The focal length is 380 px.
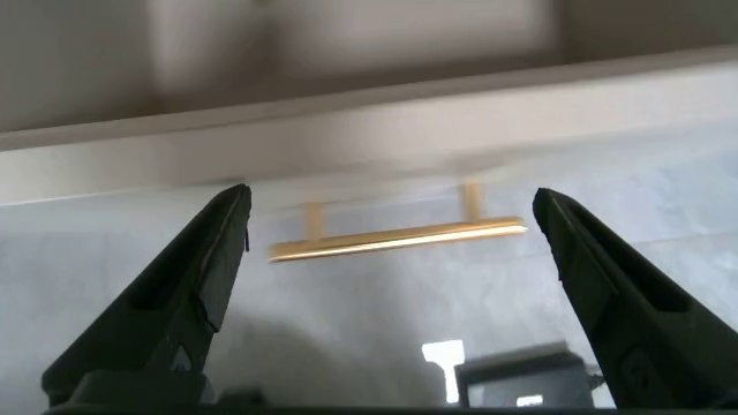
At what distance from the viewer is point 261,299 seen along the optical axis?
11.67 inches

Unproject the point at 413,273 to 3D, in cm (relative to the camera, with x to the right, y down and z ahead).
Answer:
(3.5, 5.3, 29.2)

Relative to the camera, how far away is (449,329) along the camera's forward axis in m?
0.290

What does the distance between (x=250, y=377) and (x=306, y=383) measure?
1.72 inches

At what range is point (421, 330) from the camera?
291 millimetres

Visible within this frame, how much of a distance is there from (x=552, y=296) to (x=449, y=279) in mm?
82

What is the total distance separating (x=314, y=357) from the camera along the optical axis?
0.293 m

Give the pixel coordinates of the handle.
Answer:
(398, 239)

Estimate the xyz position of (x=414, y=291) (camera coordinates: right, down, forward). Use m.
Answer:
(0.036, 0.067, 0.292)

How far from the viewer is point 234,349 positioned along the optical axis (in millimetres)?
293

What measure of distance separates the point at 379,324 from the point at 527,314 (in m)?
0.114

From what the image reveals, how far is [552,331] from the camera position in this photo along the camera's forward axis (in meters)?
0.288

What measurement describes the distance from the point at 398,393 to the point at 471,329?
0.248 feet

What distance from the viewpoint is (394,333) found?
29.3cm

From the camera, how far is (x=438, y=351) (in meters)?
0.290
